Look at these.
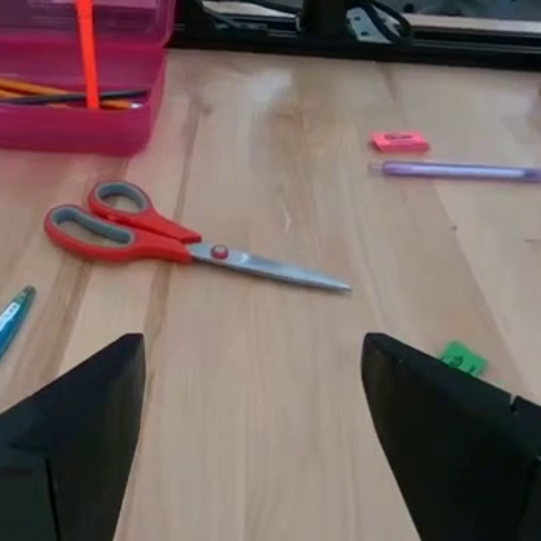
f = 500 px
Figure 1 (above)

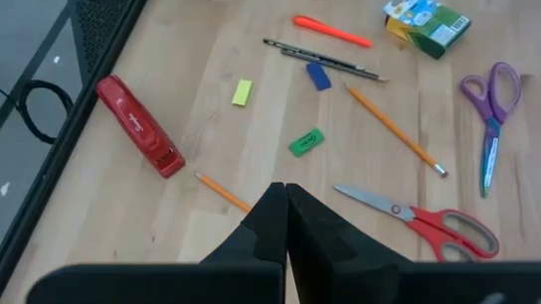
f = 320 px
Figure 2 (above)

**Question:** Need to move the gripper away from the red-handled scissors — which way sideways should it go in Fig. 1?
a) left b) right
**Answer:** b

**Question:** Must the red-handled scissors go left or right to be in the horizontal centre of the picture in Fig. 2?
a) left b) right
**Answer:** a

